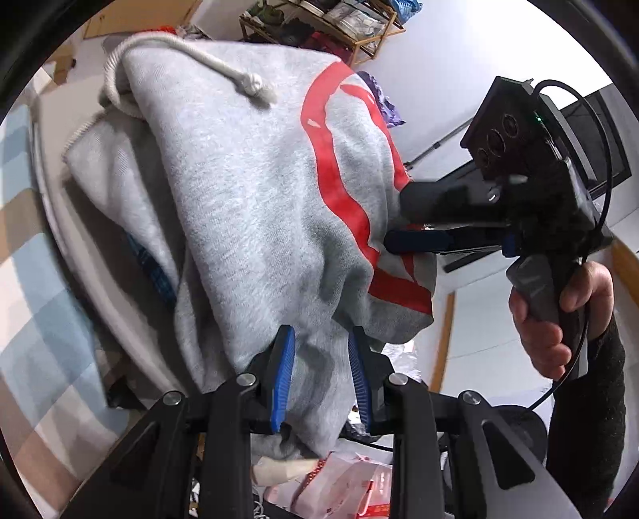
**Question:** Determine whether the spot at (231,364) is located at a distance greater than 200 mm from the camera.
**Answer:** no

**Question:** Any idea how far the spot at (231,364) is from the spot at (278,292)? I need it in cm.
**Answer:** around 4 cm

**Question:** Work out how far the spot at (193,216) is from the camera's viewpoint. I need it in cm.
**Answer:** around 7 cm

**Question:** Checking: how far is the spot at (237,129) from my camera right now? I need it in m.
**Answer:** around 0.09 m

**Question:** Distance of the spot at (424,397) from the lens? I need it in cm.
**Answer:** around 7 cm

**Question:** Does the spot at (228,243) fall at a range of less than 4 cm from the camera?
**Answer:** no

